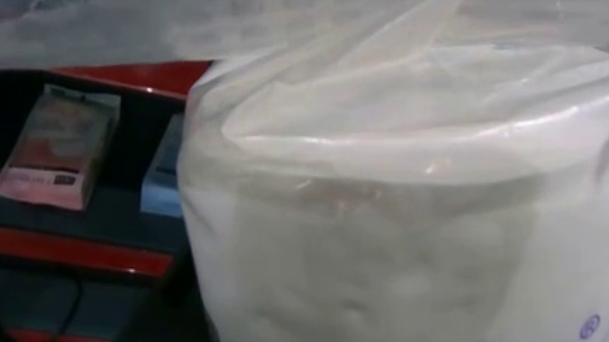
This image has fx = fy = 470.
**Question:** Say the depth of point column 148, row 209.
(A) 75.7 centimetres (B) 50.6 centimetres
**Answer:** A

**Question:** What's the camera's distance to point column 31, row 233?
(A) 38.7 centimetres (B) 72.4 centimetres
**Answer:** B

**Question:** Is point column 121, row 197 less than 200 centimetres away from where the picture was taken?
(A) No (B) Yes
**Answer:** B

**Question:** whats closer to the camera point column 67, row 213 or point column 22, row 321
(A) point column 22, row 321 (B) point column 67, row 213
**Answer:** B

